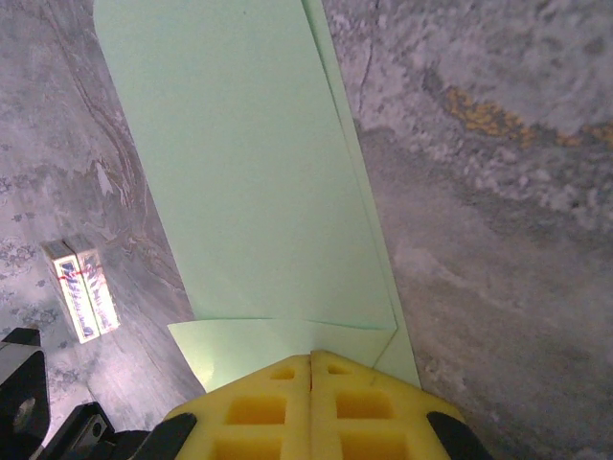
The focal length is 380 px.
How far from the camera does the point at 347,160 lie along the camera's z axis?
6.9cm

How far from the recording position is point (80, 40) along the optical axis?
159mm

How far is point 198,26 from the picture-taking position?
9.2 cm

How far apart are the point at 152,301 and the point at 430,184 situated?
0.17 metres

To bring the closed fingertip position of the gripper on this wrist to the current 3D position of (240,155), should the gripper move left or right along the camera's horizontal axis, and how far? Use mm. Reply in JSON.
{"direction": "left", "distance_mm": 18}

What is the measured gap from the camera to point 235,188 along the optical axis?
0.10m

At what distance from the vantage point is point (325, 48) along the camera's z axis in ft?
0.21

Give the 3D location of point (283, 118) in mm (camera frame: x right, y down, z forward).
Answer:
(-5, -23, 78)

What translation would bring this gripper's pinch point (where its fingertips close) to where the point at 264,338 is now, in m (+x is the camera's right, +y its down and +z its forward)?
(-0.014, -0.003, 0.019)

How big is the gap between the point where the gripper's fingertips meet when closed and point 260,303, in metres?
0.03

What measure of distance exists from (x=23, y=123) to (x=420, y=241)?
420 millimetres

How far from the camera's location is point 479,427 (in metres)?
0.06

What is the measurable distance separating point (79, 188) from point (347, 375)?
9.35 inches

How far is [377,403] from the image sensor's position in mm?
72

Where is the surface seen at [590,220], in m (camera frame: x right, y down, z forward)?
(0.033, -0.001, 0.044)

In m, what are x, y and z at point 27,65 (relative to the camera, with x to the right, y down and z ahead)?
(-0.196, -0.115, 0.259)

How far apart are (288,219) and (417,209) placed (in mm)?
35

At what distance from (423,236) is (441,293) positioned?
0.033 feet

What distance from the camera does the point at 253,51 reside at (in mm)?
79

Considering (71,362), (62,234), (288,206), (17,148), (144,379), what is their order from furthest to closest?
(71,362) → (17,148) → (62,234) → (144,379) → (288,206)

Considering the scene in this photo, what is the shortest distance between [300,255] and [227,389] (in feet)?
0.11

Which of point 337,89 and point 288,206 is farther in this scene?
point 288,206

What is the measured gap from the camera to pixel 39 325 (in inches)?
24.72

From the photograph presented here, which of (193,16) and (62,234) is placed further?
(62,234)

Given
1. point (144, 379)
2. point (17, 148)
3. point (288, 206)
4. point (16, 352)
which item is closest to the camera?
point (288, 206)

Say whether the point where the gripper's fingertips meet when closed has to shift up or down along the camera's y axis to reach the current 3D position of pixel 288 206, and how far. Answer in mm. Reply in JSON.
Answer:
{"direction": "up", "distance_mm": 41}

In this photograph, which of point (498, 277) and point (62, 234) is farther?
point (62, 234)
